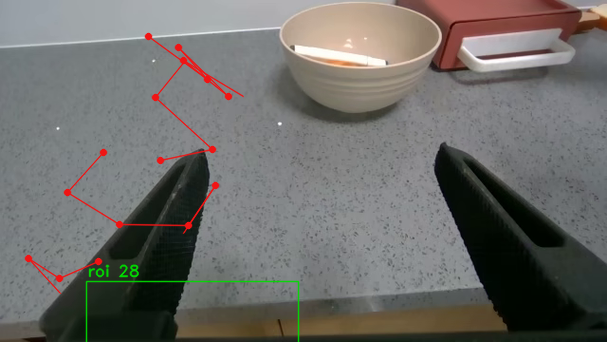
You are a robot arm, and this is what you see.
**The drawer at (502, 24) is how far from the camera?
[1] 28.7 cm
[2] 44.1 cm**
[2] 44.1 cm

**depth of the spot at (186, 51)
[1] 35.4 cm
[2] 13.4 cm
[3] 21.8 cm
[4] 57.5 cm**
[4] 57.5 cm

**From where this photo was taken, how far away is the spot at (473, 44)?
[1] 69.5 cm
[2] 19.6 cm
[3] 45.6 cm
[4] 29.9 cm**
[3] 45.6 cm

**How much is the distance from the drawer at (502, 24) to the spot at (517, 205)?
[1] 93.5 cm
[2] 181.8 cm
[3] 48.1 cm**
[3] 48.1 cm

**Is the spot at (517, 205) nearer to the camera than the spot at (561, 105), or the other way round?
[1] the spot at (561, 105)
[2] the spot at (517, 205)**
[2] the spot at (517, 205)

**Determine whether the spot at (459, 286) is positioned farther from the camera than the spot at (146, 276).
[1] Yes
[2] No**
[1] Yes

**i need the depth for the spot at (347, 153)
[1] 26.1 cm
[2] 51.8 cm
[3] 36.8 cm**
[3] 36.8 cm

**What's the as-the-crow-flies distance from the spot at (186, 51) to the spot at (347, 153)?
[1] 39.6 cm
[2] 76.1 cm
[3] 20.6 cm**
[1] 39.6 cm

